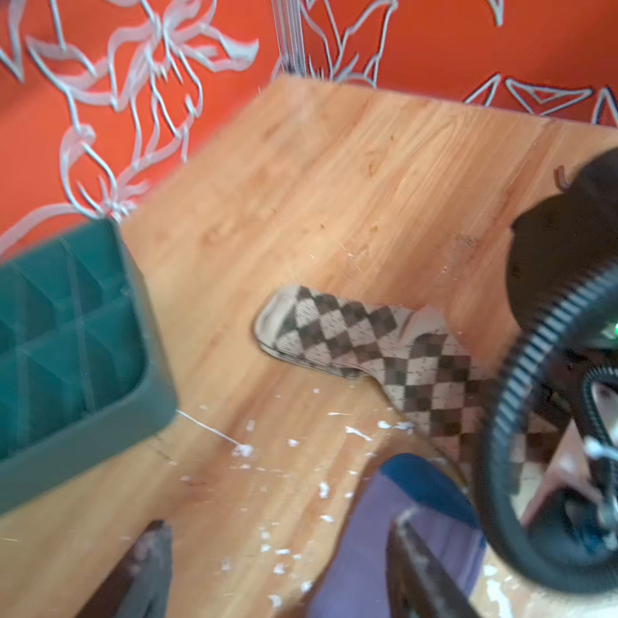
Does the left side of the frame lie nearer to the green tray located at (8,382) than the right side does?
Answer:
Yes
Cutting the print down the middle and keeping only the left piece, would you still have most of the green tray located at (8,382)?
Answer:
Yes
